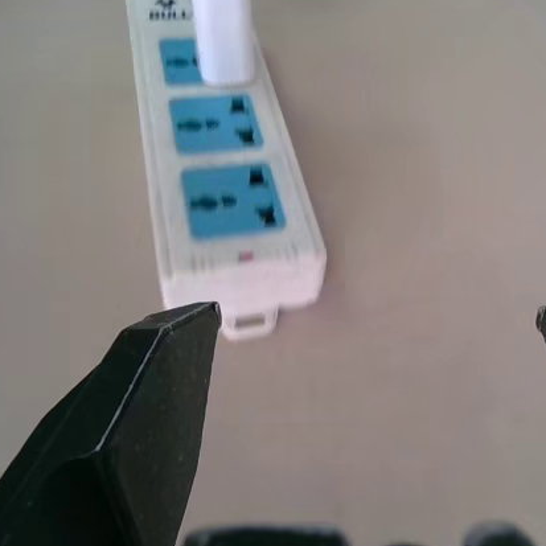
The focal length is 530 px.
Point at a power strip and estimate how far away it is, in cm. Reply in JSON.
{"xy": [237, 237], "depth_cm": 18.5}
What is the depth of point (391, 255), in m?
0.237
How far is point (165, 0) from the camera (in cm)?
25.4
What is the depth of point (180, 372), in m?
0.081
